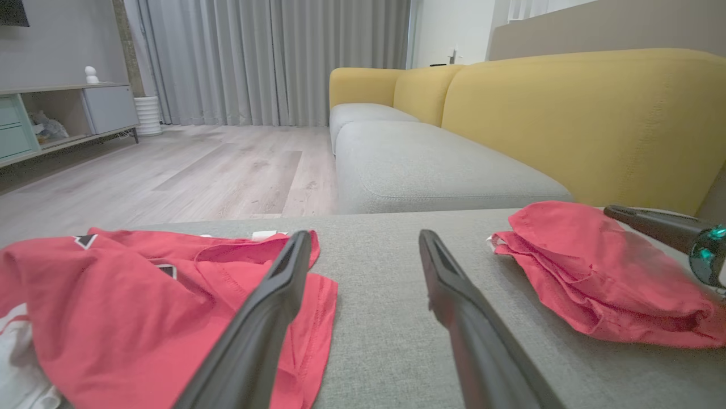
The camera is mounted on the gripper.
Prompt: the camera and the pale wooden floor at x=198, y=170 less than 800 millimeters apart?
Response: no

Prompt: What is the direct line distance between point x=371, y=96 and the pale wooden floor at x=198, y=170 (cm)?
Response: 166.4 centimeters

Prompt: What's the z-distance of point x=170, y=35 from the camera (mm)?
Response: 2893 millimeters

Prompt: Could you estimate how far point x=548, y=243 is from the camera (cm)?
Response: 24.9 centimeters

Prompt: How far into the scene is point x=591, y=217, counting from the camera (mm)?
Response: 262 millimeters

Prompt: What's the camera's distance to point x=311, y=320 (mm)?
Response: 217 millimeters

